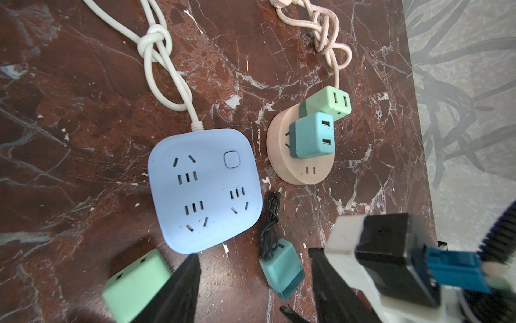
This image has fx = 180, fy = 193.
If the goal is to move the gripper toward the round pink power strip, is the correct sideways direction left or right? Answer: right
Image-space vertical direction needed to move the light green plug near 330,101 onto the teal plug near 283,270: up or down? Answer: down
As seen in the picture, which way should the gripper move horizontally to make room between itself and the light green plug near 330,101? Answer: left
The teal plug near 283,270 right of jaws? Answer: yep
